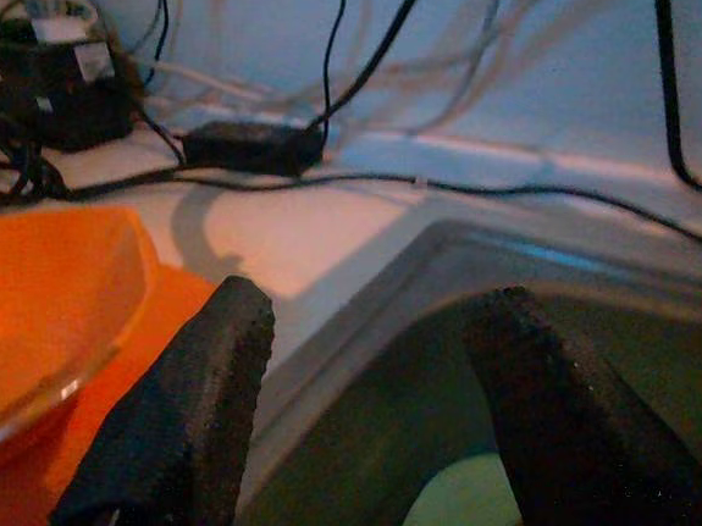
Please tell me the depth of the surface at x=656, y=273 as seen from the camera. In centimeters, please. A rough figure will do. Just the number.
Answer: 30
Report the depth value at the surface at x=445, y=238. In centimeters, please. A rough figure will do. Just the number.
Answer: 34
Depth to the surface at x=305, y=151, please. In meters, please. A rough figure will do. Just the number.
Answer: 0.43
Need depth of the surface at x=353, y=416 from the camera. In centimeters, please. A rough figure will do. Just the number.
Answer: 24
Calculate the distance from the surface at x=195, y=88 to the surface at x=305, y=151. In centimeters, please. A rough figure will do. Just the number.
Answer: 18
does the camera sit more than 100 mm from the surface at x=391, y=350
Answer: yes
